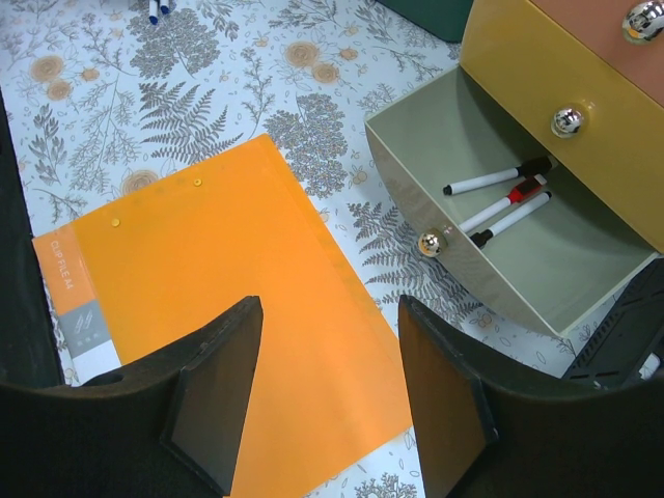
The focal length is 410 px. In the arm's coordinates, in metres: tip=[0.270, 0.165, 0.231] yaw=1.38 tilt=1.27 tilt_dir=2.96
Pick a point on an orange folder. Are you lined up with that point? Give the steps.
Orange folder: pixel (229, 228)
Going straight down, the gripper lands at: (334, 372)
Gap right in the picture ≈ -0.101 m
Gap up in the picture ≈ 0.131 m
Picture right, in the arm's axes = (cos(yaw), sin(yaw)) = (cos(1.38), sin(1.38)) = (0.190, 0.982)
Picture up, in the arm's axes = (-sin(yaw), cos(yaw)) = (-0.982, 0.190)
Move = gap right · picture right + gap up · picture up = -0.101 · (0.190, 0.982) + 0.131 · (-0.982, 0.190) = (-0.148, -0.074) m
New position = tip + move = (0.270, 0.165) + (-0.148, -0.074) = (0.122, 0.091) m
Length of the move = √((-0.148)² + (-0.074)²) = 0.165 m
Lined up (within 0.02 m)? 0.165 ≥ 0.02, so no
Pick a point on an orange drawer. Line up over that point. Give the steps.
Orange drawer: pixel (593, 21)
Going straight down, the gripper lands at: (334, 372)
Gap right in the picture ≈ 0.149 m
Gap up in the picture ≈ 0.172 m
Picture right, in the arm's axes = (cos(yaw), sin(yaw)) = (cos(1.38), sin(1.38)) = (0.190, 0.982)
Picture up, in the arm's axes = (-sin(yaw), cos(yaw)) = (-0.982, 0.190)
Move = gap right · picture right + gap up · picture up = 0.149 · (0.190, 0.982) + 0.172 · (-0.982, 0.190) = (-0.141, 0.179) m
New position = tip + move = (0.270, 0.165) + (-0.141, 0.179) = (0.129, 0.344) m
Length of the move = √((-0.141)² + 0.179²) = 0.228 m
Already lined up (within 0.02 m)? 0.228 ≥ 0.02, so no
